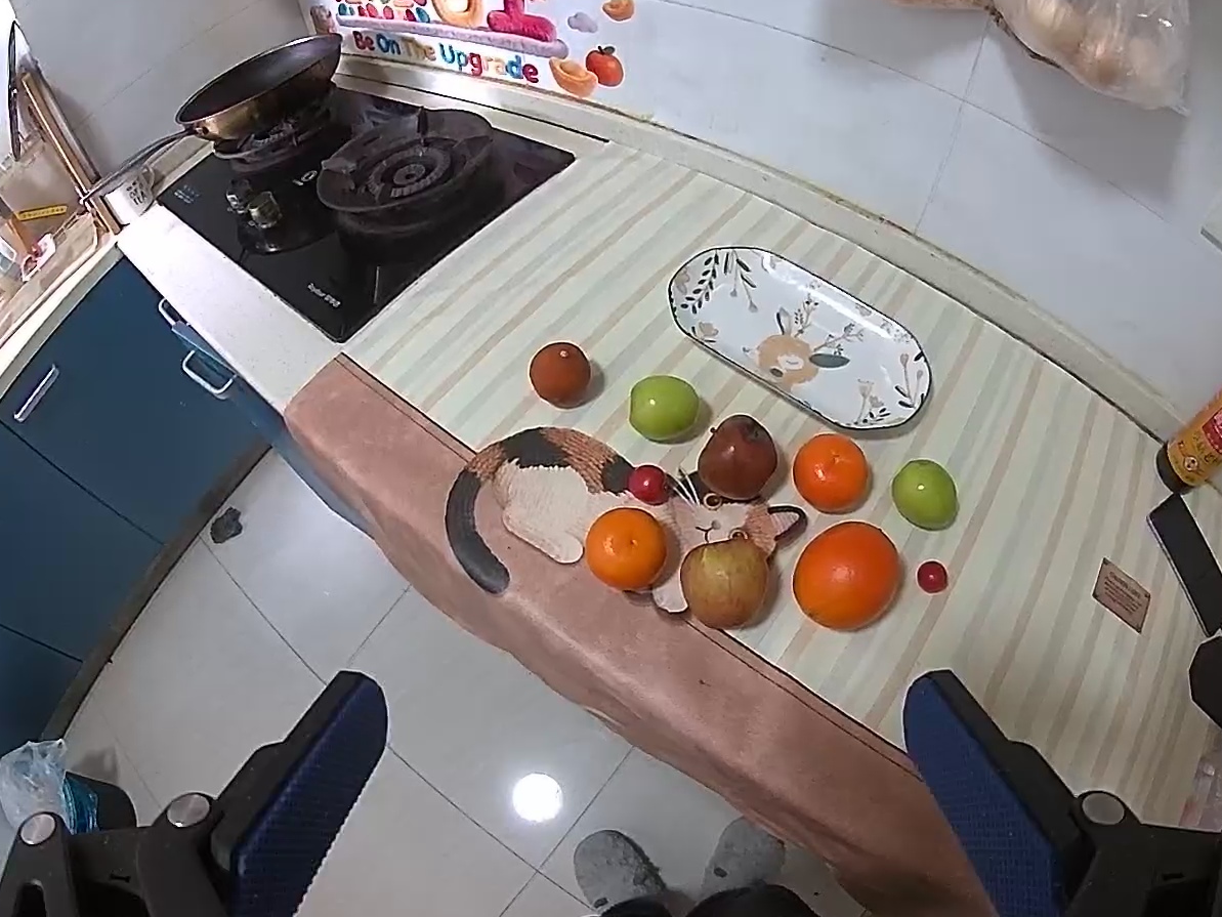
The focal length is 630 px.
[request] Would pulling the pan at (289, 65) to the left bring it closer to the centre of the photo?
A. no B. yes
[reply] A
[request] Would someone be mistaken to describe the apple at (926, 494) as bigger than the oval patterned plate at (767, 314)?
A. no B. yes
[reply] B
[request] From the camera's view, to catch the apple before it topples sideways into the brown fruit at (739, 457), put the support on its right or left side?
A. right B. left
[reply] B
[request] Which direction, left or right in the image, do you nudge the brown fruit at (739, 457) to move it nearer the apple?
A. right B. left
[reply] A
